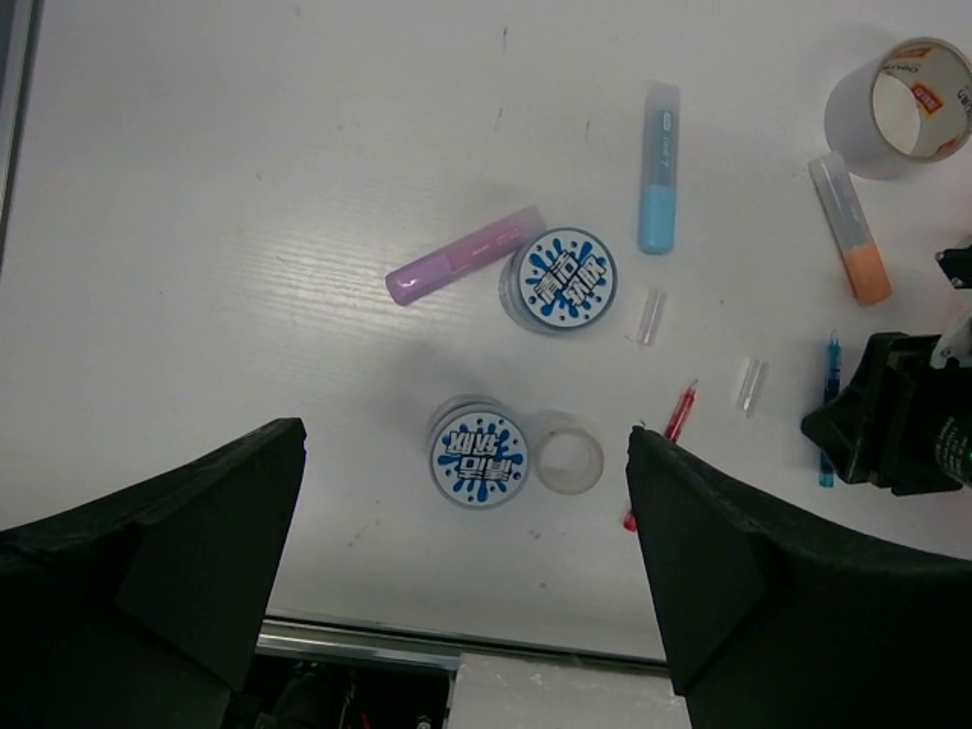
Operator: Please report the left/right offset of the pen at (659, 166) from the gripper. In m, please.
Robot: 0.127m to the right
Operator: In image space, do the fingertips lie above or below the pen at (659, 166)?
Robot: below
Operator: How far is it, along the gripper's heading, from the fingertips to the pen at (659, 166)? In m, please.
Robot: 0.298m
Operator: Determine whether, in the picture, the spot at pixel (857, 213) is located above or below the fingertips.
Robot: above
